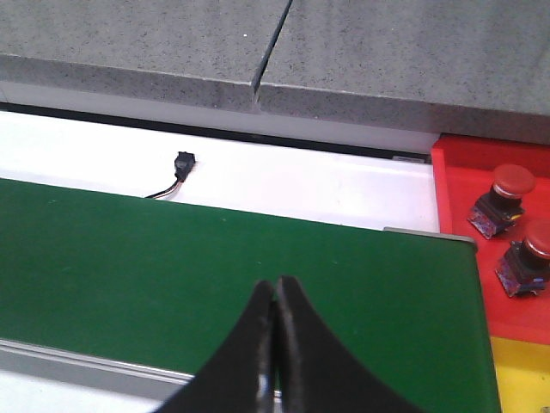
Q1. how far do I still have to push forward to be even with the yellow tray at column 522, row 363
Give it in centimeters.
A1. 18.7

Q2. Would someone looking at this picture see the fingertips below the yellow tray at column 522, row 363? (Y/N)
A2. N

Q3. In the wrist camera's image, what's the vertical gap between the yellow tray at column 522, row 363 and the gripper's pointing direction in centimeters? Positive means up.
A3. -18.3

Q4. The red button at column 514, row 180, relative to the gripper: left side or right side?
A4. right

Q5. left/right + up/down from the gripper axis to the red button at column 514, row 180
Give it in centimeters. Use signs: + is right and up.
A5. 22.4, -5.7

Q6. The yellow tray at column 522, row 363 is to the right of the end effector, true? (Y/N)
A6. Y

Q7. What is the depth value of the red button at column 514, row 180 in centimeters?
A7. 40.5

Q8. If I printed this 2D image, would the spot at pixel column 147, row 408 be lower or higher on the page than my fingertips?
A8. lower

